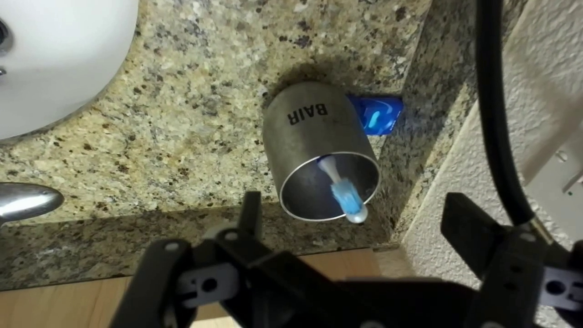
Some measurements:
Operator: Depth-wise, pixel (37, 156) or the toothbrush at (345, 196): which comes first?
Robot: toothbrush at (345, 196)
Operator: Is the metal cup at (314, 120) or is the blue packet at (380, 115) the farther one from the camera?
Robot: blue packet
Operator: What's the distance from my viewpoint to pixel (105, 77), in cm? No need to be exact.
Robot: 28
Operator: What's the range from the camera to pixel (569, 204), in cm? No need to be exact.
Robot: 19
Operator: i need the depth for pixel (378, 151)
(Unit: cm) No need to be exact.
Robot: 38
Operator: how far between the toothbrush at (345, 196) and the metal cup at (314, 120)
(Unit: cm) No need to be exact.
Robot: 10
